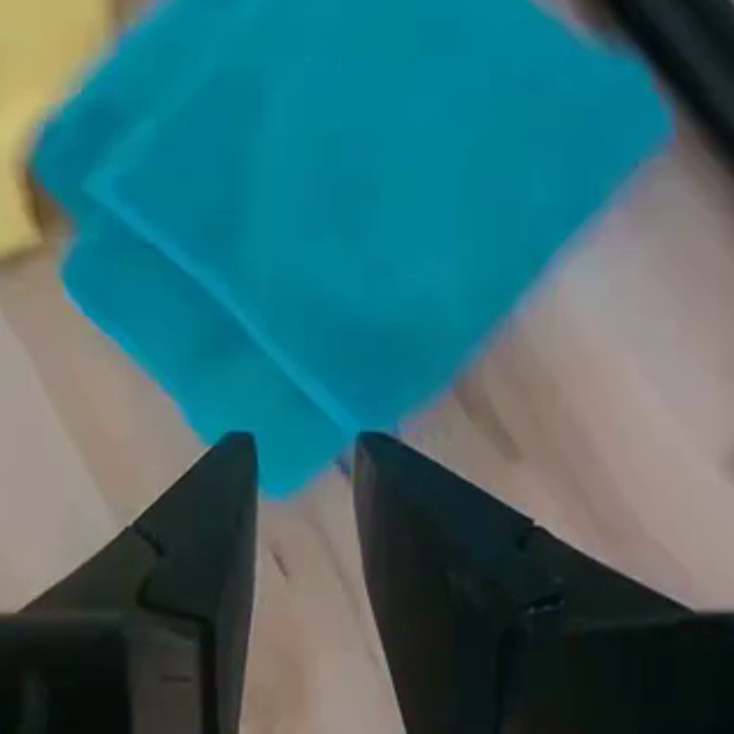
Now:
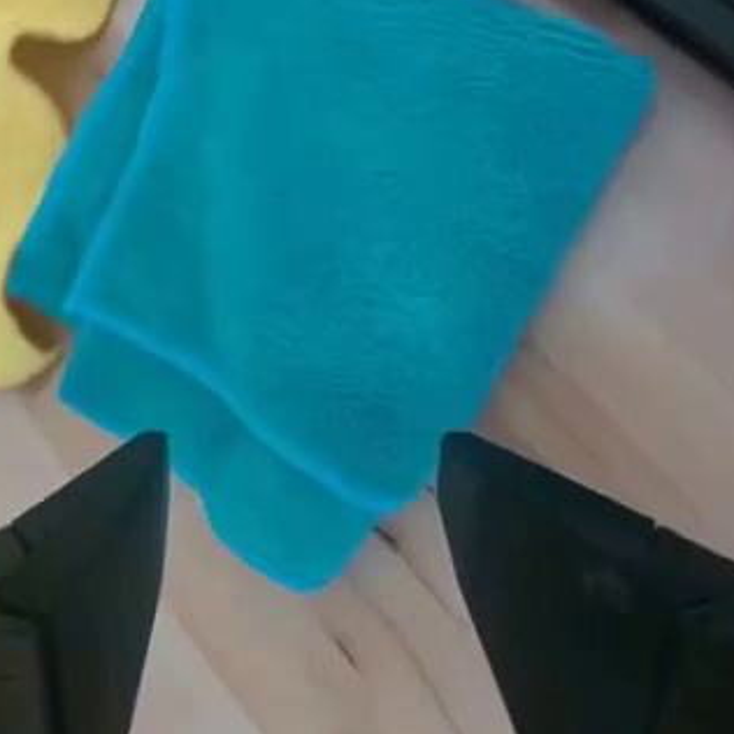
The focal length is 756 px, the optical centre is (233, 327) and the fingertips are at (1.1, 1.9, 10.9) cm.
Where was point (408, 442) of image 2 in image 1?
[403, 383]
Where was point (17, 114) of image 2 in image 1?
out of view
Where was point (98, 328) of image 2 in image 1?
[116, 223]
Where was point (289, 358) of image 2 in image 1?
[311, 293]
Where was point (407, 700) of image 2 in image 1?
[327, 608]
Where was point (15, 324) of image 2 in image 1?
[21, 198]
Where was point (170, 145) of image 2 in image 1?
[228, 71]
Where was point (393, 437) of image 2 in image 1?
[390, 378]
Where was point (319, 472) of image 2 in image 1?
[318, 396]
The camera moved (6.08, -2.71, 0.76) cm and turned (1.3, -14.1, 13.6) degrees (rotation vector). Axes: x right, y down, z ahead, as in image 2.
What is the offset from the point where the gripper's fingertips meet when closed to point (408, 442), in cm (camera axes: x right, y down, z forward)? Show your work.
In image 1: (403, 383)
Lens distortion: small
With the camera's turn undone = (403, 383) rotated by (-1.3, 14.1, -13.6) degrees = (625, 337)
Shift in x = 625 - 408 = 217 px
Pixels from centre = 625 - 233 = 392 px
Depth = (focal length · move right - pixels from centre · move ahead) / shift = (756 · 6.08 - 392 · 0.76) / 217 = (4596.48 - 297.92) / 217 = 4298.56 / 217 = 19.8 cm
Right of the camera = (x - centre x) · depth / focal length = (408 - 233) · 19.8 / 756 = 4.6 cm
Down from the camera = (y - centre y) · depth / focal length = (442 - 327) · 19.8 / 756 = 3.0 cm
From the fingertips = (right, down, depth) - fingertips = (4.6, 3.0, 19.8) - (1.1, 1.9, 10.9) = (3.5, 1.1, 8.9) cm
Would closing now pinch that exact spot? no
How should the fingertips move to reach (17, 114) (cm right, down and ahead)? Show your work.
In image 1: out of view, so can't triangulate
Depth ≈ 28.5 cm
Right of the camera = (x - centre x) · depth / focal length = (17 - 233) · 28.5 / 756 = -8.1 cm
Down from the camera = (y - centre y) · depth / focal length = (114 - 327) · 28.5 / 756 = -8.0 cm
From the fingertips = (right, down, depth) - fingertips = (-8.1, -8.0, 28.5) - (1.1, 1.9, 10.9) = (-9.2, -9.9, 17.6) cm
Would closing now pinch that exact spot? no
